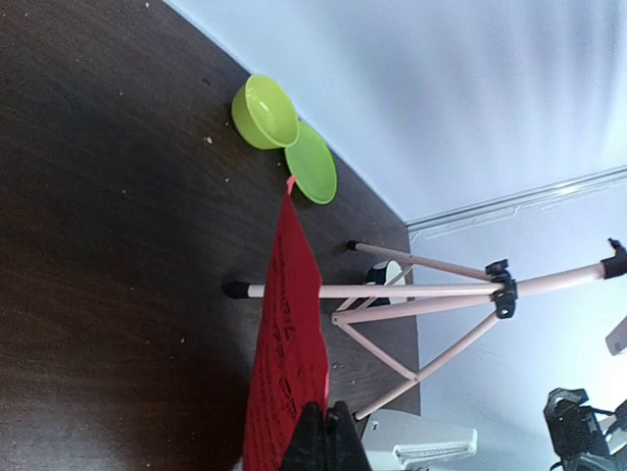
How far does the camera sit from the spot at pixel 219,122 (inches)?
The spot at pixel 219,122 sits about 15.7 in away.
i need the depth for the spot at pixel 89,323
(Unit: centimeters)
21.7 cm.
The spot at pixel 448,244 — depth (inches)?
Close to 39.2 in.
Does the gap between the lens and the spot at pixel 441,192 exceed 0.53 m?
Yes.
